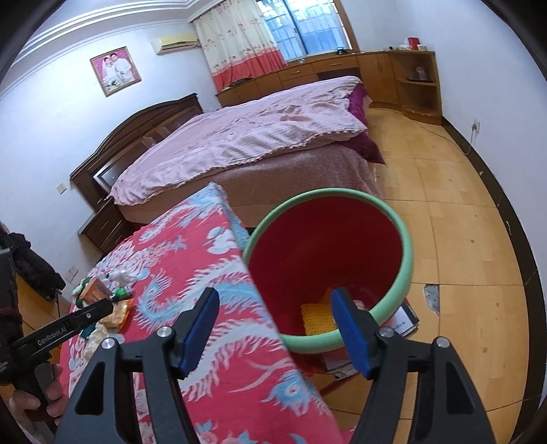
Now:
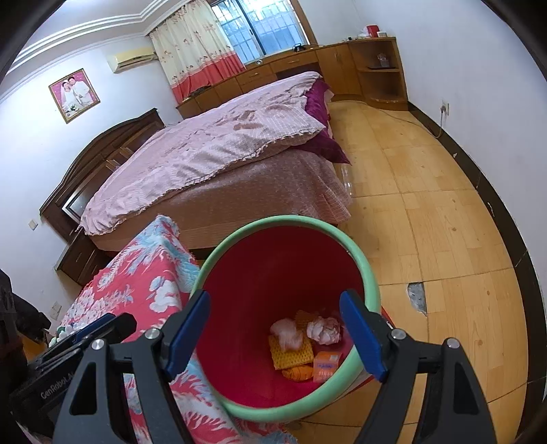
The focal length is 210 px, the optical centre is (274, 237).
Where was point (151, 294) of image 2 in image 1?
[209, 241]
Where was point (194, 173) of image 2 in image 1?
[240, 154]
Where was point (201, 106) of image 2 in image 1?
[241, 96]
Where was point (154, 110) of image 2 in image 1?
[194, 95]
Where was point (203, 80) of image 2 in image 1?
[245, 72]
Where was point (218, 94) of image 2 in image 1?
[258, 87]
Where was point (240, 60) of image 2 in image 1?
[283, 56]
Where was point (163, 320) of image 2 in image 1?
[224, 259]
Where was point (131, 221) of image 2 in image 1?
[167, 194]
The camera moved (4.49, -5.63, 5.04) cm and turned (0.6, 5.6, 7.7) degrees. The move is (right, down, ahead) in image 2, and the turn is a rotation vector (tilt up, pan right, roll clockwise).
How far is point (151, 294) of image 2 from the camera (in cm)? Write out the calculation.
Match in image 1: (209, 241)
Lens distortion: too large to triangulate
Depth by eye ≈ 25.2 cm
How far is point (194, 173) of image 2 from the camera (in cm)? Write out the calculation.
Match in image 1: (240, 154)
Lens distortion: too large to triangulate
Depth by eye ≈ 71.6 cm
